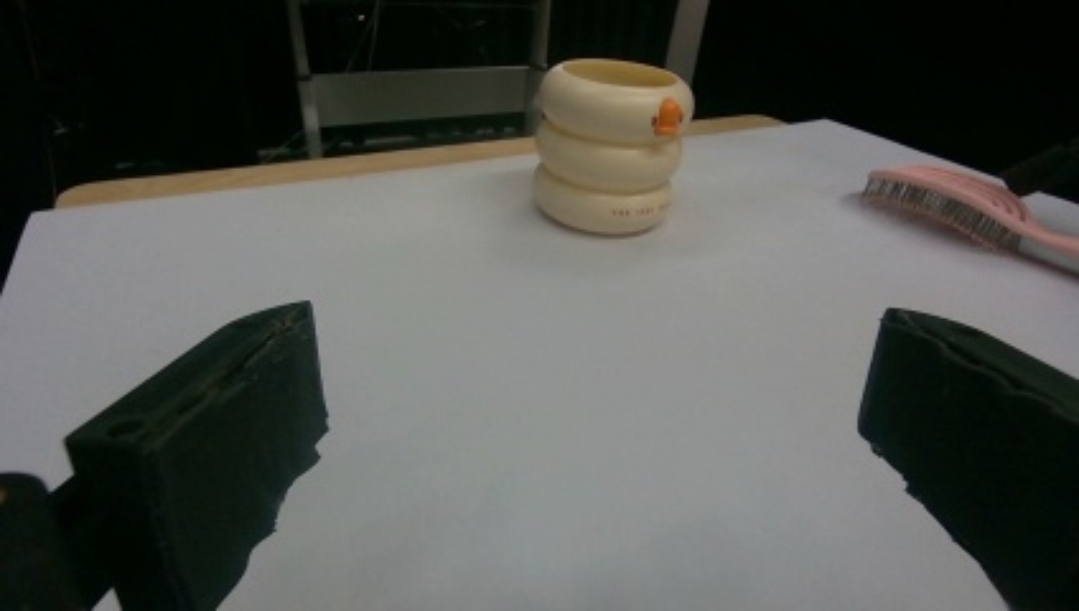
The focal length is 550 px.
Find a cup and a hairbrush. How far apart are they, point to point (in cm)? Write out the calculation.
Cup: at (614, 146), depth ≈ 34.9 cm
Hairbrush: at (963, 212), depth ≈ 41.7 cm
Difference across the image ≈ 27.7 cm
Depth difference = 41.7 - 34.9 = 6.8 cm
Straight-line distance = √(difference across the image² + depth difference²) = √(27.7² + 6.8²) = 28.5 cm
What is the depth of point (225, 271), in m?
0.314
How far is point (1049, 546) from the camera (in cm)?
6.4
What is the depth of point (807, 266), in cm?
37.7
